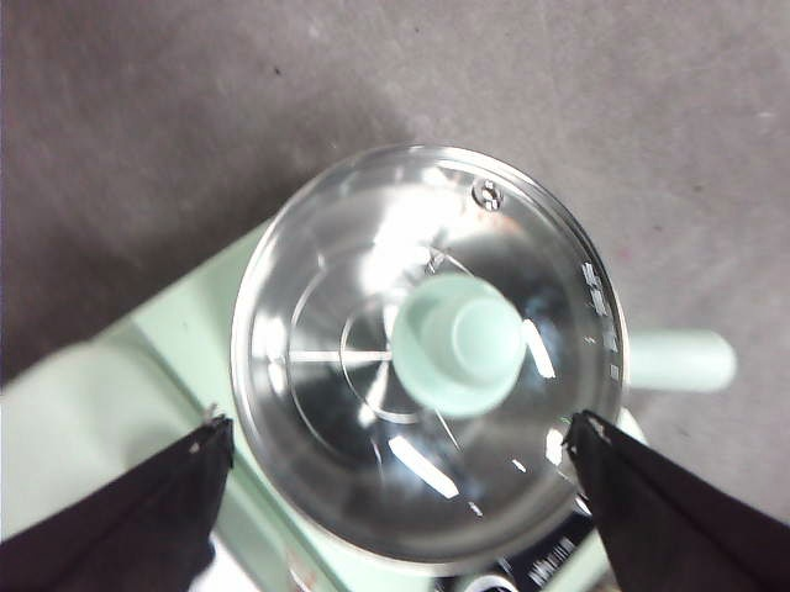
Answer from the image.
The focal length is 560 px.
<question>Can you tell whether the knob is broader than 60 millimeters? (yes/no)</question>
<answer>no</answer>
